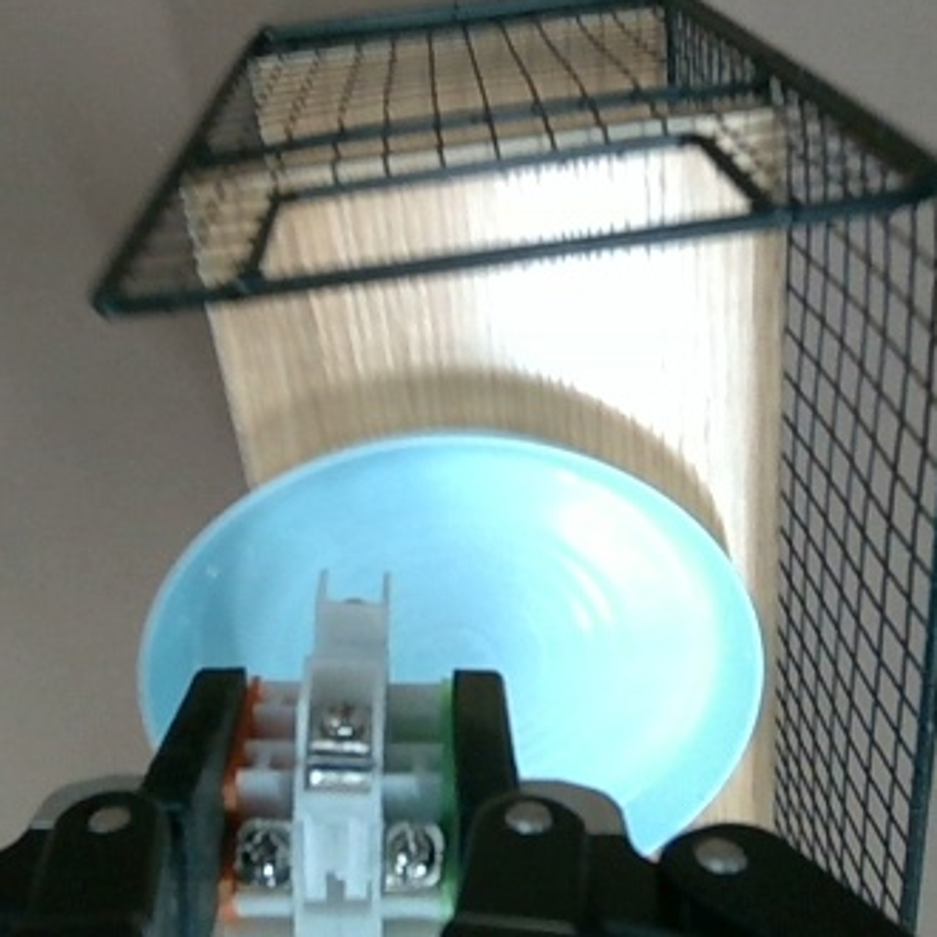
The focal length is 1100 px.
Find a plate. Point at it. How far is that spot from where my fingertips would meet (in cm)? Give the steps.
Where the fingertips would meet: pixel (345, 774), depth ≈ 16.4 cm
Plate: pixel (540, 566), depth ≈ 31.0 cm
Ahead = object depth - fingertip depth = 31.0 - 16.4 = 14.6 cm
Right of the fingertips ≈ 4.6 cm
Down from the fingertips ≈ -0.4 cm
Distance = √(ahead² + right² + down²) = √(14.6² + 4.6² + (-0.4)²) = 15.3 cm
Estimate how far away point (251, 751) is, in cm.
14.1
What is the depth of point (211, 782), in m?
0.134
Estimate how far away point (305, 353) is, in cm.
29.9
